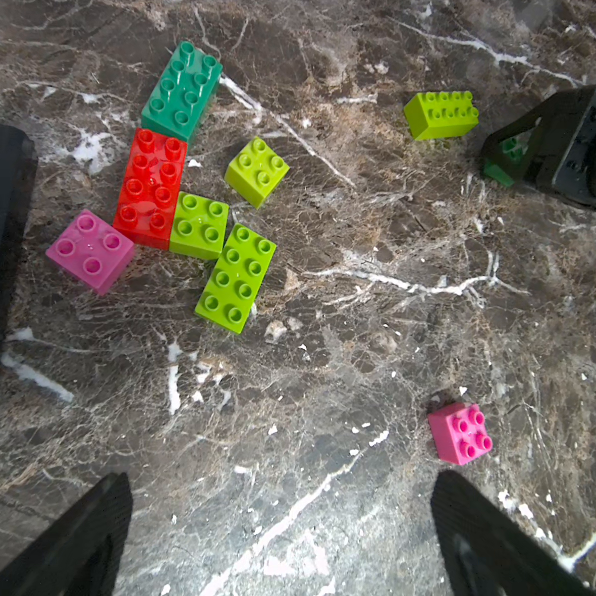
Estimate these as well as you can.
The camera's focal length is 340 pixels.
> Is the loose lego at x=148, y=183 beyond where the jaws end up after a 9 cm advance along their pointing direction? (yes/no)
yes
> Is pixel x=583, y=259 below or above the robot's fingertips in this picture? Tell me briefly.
Pixel x=583, y=259 appears above the robot's fingertips in the picture.
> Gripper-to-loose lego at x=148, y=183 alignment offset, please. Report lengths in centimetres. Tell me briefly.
About 7.7 cm to the left and 5.1 cm up.
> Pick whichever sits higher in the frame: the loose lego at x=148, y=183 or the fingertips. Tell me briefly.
In the frame, the loose lego at x=148, y=183 appears higher than the fingertips.
